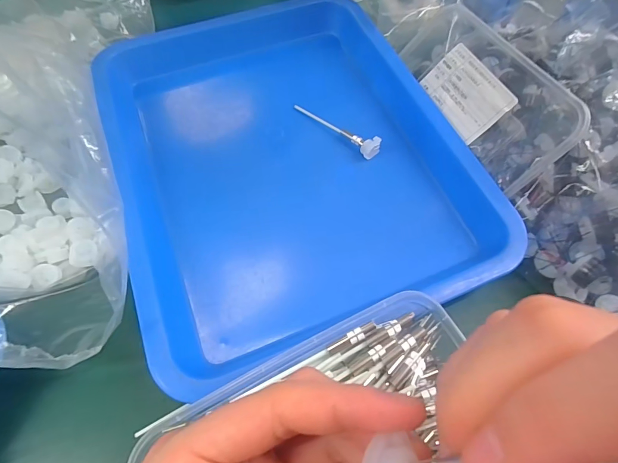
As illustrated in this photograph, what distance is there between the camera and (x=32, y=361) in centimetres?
20.7

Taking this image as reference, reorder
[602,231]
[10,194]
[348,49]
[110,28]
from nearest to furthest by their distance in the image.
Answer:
[602,231] → [10,194] → [348,49] → [110,28]

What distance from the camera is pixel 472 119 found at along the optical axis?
287 millimetres

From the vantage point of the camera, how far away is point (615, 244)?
0.768 feet

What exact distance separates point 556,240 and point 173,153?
31.3 cm

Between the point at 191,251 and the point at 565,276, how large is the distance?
0.901ft

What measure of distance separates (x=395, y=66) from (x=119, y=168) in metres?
0.248

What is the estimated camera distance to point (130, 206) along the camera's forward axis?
25.8 cm

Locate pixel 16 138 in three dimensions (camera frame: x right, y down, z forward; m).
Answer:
(-0.252, -0.080, 0.322)

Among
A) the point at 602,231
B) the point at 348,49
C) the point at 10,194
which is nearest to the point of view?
the point at 602,231

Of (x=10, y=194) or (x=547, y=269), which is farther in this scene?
(x=10, y=194)

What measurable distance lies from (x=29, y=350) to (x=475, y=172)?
0.314 m

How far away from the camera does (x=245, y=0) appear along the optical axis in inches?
20.23

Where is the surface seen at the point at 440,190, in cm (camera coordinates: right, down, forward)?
(10.9, -3.4, 29.1)

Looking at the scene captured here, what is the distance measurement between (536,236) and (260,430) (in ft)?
0.825

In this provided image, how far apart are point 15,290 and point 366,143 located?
0.274 meters

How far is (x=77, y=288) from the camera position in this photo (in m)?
0.255

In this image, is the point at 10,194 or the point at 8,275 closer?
the point at 8,275

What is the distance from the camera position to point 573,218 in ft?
0.820

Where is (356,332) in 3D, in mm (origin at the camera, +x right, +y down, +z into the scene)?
(26, 54, 190)

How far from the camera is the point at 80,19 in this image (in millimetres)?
397

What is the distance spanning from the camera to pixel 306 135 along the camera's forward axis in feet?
1.075

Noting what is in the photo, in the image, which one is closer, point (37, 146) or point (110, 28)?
point (37, 146)
